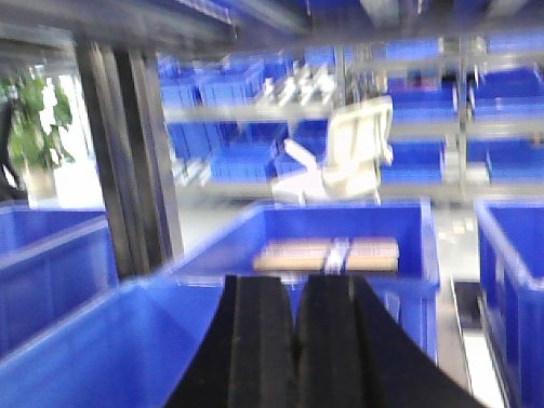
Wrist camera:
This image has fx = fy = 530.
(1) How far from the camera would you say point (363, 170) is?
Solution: Roughly 240.8cm.
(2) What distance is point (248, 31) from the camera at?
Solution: 92.6cm, roughly.
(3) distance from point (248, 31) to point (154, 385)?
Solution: roughly 58.8cm
